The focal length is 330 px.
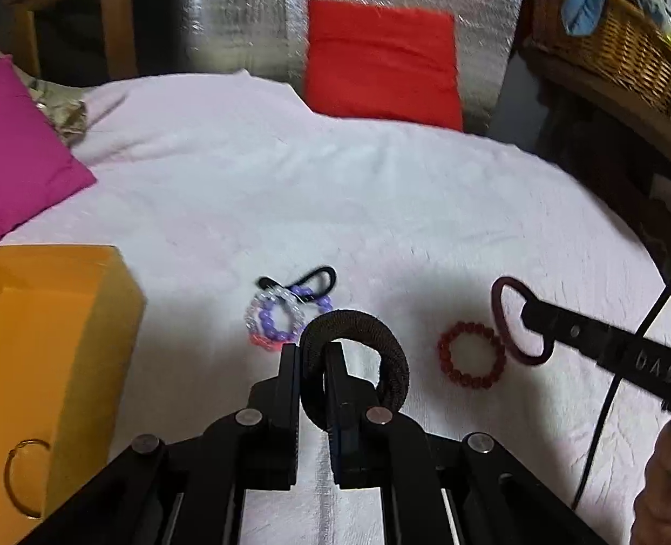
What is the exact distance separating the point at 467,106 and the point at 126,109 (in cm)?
93.2

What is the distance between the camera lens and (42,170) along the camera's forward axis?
31.5 centimetres

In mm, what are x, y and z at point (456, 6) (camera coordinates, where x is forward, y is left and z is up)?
(662, -364, 741)

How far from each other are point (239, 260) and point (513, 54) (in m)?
1.036

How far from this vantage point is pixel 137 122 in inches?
17.96

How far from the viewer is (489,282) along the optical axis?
30.4 centimetres

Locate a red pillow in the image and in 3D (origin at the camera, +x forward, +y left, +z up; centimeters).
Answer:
(382,58), at (68.1, -12.5, 51.7)

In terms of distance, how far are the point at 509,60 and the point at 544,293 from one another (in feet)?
2.888

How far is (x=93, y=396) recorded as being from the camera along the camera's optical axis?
150mm

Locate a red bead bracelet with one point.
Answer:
[471, 356]

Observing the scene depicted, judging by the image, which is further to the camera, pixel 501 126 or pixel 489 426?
pixel 501 126

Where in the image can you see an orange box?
(20,382)

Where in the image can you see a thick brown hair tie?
[360, 328]

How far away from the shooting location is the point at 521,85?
827 millimetres

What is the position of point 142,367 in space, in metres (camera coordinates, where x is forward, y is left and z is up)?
(0.207, 0.140, -0.071)

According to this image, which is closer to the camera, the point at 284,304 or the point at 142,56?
the point at 284,304

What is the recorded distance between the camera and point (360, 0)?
678 mm

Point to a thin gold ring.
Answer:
[22,475]

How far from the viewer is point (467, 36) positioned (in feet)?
2.380

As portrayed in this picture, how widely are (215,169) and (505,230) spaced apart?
390mm

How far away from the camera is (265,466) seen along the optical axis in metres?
0.068

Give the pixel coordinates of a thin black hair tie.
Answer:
(306, 280)

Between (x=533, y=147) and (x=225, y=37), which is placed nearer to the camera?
(x=225, y=37)
